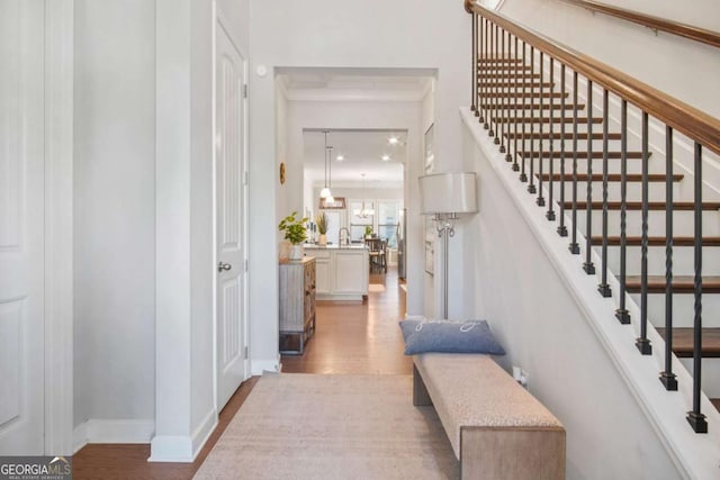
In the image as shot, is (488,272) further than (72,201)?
Yes

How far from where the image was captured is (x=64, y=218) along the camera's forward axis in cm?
205

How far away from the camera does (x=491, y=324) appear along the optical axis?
9.04 feet

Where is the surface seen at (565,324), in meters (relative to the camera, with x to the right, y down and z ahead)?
(0.89, 0.37, 1.78)

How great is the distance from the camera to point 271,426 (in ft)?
7.79

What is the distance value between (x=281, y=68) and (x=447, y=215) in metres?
1.79

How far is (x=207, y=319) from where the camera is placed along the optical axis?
2.29 m

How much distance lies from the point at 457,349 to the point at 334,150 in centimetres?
730

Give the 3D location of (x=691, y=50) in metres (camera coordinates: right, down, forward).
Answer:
(2.08, -1.19, 2.57)

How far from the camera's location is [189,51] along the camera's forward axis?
2.04 meters

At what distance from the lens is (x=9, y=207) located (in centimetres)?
178

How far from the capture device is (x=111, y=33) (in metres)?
2.22

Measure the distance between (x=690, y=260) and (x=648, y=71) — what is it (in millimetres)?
1591

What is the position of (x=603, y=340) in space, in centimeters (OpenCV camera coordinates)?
(88, 36, 148)

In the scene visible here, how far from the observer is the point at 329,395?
9.30ft

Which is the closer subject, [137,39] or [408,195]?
[137,39]

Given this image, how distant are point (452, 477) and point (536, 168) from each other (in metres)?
1.84

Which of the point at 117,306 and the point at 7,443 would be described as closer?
the point at 7,443

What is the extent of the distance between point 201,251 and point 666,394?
2.07m

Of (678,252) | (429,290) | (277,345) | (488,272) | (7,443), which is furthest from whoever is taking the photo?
(429,290)

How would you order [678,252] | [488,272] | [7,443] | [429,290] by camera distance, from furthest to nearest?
[429,290] > [488,272] > [678,252] > [7,443]

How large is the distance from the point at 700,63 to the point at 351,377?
3.12m

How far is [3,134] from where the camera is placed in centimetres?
175
